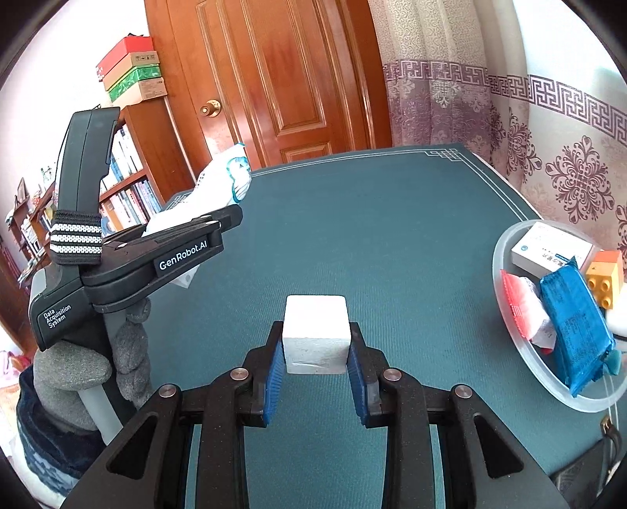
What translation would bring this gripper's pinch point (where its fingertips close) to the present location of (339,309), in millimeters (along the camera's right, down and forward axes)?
(10, -16, -21)

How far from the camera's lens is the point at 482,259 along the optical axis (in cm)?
22.1

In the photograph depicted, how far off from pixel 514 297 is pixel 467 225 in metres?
0.155

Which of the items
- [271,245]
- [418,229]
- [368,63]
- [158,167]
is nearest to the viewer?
[418,229]

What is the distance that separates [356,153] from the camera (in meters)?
0.493

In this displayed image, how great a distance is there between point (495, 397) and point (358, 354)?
14.2cm

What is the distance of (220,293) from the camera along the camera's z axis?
272mm

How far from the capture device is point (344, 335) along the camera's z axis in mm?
98

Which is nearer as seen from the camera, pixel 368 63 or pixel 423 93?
pixel 423 93

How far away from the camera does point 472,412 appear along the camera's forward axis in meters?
0.051

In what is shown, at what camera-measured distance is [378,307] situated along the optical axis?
214mm

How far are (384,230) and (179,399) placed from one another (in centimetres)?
27.8

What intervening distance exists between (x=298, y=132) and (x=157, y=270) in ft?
2.808

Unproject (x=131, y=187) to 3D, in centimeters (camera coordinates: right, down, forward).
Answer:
(-79.8, -34.1, 78.9)

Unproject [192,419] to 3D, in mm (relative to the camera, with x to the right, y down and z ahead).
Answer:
(-41, 51, 61)

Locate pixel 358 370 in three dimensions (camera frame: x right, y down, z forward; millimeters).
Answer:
(16, 38, 81)

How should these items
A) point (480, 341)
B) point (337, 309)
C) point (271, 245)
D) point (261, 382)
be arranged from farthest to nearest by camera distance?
point (271, 245), point (480, 341), point (337, 309), point (261, 382)

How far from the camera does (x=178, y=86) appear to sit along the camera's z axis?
644mm

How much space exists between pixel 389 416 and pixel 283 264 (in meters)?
0.235

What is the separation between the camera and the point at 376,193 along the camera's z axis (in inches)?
13.95

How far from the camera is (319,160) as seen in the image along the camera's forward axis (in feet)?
1.647

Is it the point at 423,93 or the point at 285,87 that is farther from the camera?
the point at 285,87

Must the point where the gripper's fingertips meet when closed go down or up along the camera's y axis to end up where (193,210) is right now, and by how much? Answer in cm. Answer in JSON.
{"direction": "up", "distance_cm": 8.0}

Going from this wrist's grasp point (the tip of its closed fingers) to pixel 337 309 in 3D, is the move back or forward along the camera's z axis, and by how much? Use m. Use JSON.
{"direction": "back", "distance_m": 0.021}

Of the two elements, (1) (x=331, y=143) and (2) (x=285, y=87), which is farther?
(1) (x=331, y=143)

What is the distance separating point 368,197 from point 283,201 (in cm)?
14.4

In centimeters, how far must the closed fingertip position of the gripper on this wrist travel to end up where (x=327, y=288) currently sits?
11.6
